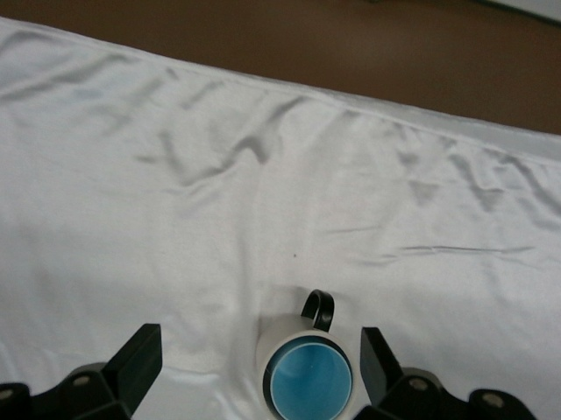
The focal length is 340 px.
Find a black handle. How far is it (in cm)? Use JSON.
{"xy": [320, 304], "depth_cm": 33.5}
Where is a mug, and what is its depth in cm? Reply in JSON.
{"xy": [322, 387], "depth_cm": 33.3}
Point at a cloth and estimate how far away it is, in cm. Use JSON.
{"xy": [181, 196], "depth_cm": 38.6}
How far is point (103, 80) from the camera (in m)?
0.380
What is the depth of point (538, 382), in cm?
43.2
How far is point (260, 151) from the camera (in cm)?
40.0
